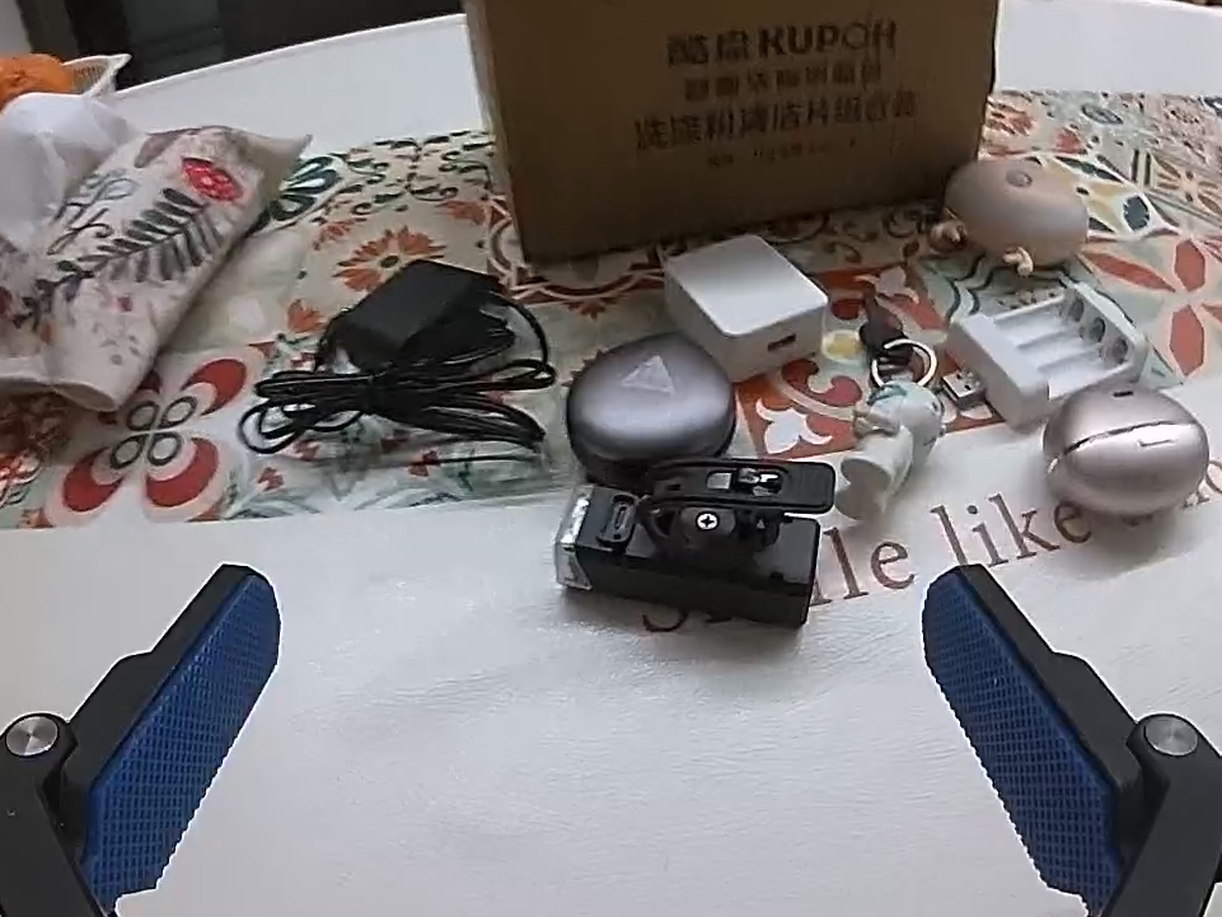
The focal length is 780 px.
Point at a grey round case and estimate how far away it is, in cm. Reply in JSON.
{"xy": [652, 394], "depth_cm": 23.7}
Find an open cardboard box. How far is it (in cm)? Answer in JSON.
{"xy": [729, 65], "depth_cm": 29.0}
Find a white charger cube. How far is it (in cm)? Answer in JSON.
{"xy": [745, 300], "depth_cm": 27.5}
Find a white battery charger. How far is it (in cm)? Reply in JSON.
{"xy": [1042, 350], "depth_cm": 26.3}
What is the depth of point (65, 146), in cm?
29.7
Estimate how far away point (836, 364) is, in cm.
27.8
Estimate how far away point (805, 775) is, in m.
0.168
